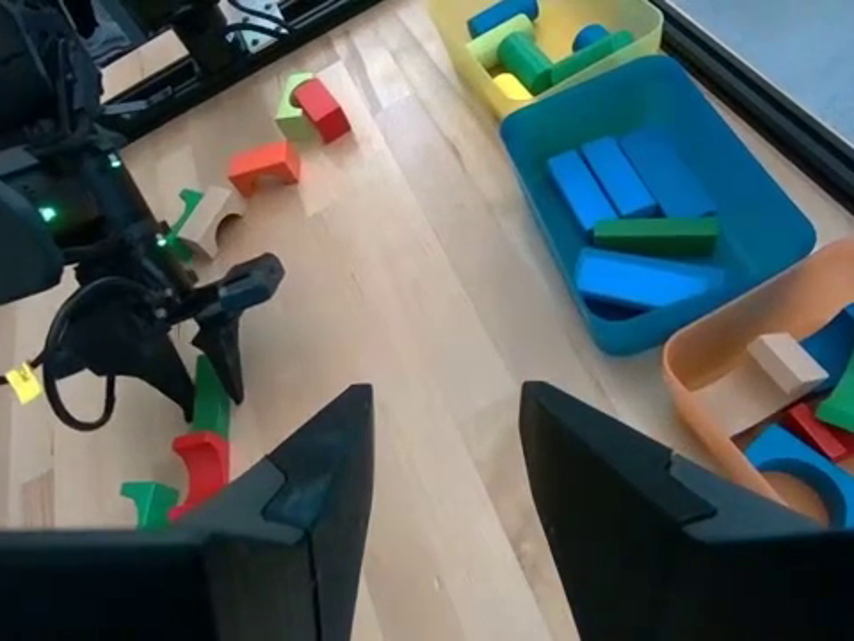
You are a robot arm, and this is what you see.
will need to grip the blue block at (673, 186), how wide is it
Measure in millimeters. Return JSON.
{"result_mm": 31}
